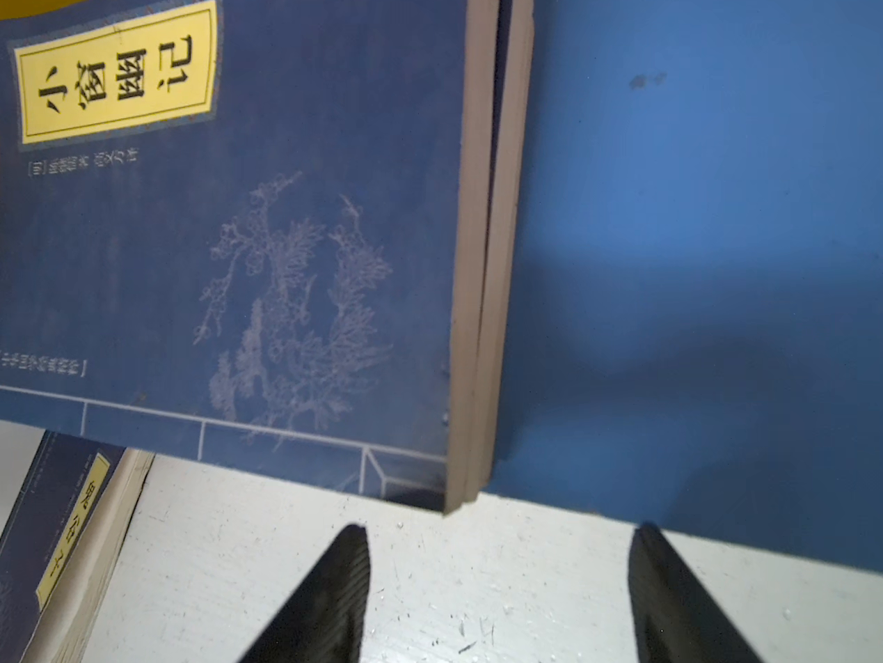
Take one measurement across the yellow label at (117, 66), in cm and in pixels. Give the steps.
True size ≈ 3.1 cm
Opposite edges: (109, 25), (130, 126)
Size in the image = √((130 - 109)² + (126 - 25)²) = 103 px
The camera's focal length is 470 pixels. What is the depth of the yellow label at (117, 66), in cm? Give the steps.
Depth = focal length · true size / size in the image = 470 · 3.1 / 103 = 14.1 cm
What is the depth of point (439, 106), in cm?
10.7
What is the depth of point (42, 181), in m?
0.152
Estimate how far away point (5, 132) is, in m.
0.159
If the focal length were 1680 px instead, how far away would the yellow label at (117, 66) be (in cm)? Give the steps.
Depth = focal length · true size / size in the image = 1680 · 3.1 / 103 = 50.6 cm
